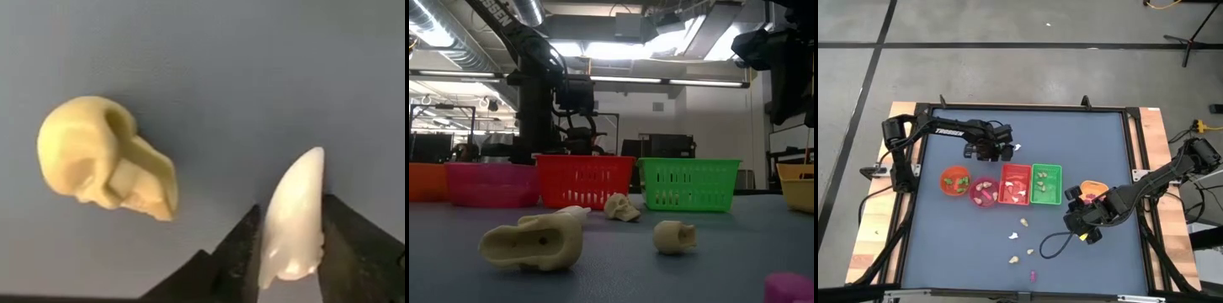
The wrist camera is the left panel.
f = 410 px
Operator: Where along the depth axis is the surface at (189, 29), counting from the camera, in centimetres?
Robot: 9.3 cm.
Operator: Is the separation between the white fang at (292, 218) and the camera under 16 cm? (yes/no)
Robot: Yes.
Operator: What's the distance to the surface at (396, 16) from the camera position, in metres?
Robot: 0.088 m.
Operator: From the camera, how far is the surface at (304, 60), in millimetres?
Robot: 93 mm.
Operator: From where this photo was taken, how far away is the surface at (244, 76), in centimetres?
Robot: 9.5 cm.
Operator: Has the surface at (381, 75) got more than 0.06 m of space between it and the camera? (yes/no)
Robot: Yes.
